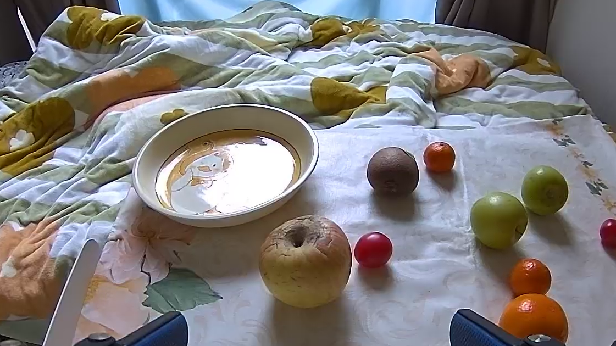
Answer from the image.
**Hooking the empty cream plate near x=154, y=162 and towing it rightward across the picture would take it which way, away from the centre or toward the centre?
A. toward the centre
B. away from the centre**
A.

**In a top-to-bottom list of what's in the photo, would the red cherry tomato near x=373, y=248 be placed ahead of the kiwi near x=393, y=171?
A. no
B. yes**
A.

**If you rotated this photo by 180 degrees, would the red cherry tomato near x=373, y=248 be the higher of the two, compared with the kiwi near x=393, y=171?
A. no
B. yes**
B.

